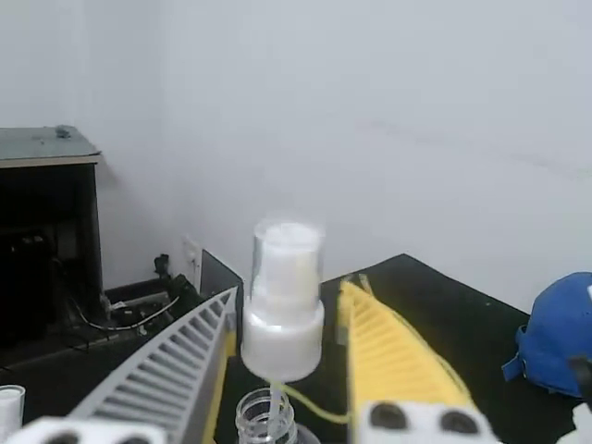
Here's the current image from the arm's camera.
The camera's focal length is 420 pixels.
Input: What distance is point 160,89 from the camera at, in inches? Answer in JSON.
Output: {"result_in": 59.7}
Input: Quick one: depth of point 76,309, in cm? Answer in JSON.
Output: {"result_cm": 162.3}
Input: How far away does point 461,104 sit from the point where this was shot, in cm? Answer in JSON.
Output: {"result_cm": 72.3}
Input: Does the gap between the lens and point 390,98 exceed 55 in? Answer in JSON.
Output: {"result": false}
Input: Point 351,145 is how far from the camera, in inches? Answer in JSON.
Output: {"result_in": 35.8}
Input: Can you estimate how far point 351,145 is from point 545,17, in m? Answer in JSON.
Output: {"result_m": 0.406}
